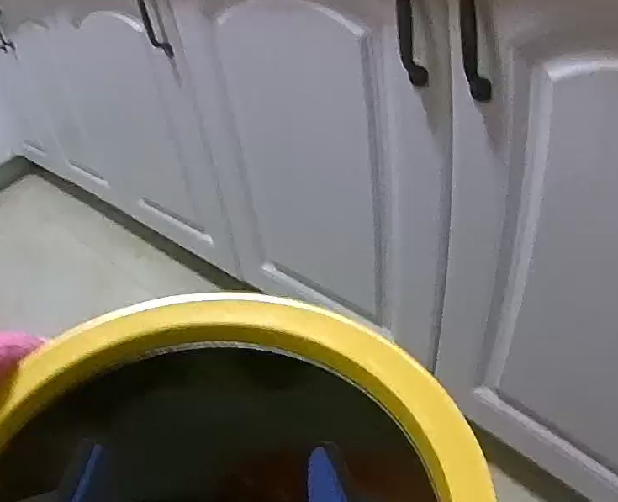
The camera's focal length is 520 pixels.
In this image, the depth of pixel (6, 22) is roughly 1041 mm.
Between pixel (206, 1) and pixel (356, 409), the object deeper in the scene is pixel (206, 1).
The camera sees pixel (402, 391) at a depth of 227 mm.
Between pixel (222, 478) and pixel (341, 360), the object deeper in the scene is pixel (222, 478).
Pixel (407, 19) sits 394 mm from the camera.
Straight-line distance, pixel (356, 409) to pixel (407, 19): 311 mm.
